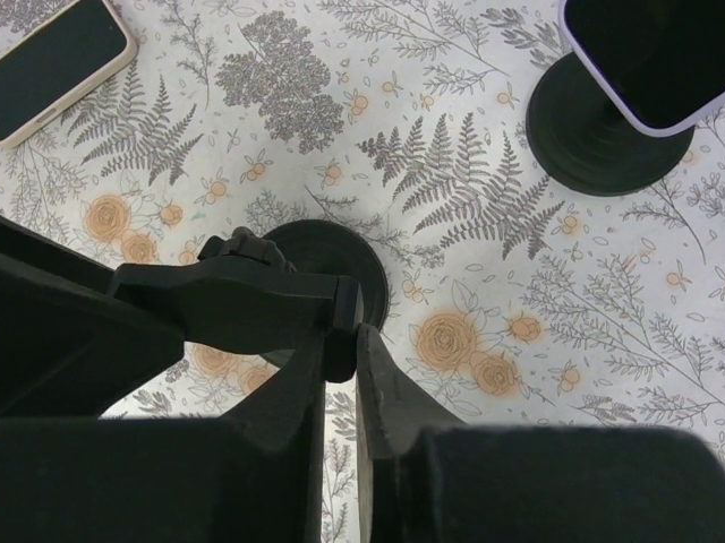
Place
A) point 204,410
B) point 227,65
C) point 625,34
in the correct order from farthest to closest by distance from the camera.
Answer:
point 227,65 > point 204,410 > point 625,34

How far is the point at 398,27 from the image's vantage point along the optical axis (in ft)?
1.28

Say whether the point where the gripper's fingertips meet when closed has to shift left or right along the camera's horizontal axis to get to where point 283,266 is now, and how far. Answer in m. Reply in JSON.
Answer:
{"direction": "left", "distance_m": 0.020}

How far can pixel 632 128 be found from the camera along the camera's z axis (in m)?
0.34

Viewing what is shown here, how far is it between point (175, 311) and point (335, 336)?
5.2 centimetres

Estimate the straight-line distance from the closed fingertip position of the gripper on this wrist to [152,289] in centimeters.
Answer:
5.8

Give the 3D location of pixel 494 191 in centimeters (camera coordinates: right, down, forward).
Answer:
(9.7, -5.9, 36.5)

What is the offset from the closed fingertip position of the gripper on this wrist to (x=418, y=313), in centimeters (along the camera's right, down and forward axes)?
(4.6, 1.1, 21.0)

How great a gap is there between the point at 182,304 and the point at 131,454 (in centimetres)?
11.9

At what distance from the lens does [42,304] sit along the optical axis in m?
0.11

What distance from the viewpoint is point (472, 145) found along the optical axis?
14.65 inches

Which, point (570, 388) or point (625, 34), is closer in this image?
point (625, 34)

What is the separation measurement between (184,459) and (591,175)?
368mm

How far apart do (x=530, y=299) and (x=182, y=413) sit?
0.27 metres

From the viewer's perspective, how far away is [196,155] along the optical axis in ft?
1.30

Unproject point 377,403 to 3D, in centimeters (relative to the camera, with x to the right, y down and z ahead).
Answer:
(0.3, 2.3, 8.6)

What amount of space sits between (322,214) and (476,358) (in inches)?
6.14

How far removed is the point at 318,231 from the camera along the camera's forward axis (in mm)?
355

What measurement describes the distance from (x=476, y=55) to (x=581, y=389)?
259 mm

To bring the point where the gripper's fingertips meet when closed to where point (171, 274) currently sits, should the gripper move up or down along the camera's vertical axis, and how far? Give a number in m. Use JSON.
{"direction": "up", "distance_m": 0.019}

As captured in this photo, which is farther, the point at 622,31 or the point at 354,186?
the point at 354,186

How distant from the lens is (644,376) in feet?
1.11

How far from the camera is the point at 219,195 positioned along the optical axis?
0.39m

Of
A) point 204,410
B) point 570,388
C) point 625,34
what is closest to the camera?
point 625,34

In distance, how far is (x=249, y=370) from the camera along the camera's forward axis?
0.37 metres

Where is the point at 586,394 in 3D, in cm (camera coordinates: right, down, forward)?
(15.3, 8.5, 34.0)

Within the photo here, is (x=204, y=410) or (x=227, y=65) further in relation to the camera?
(x=227, y=65)
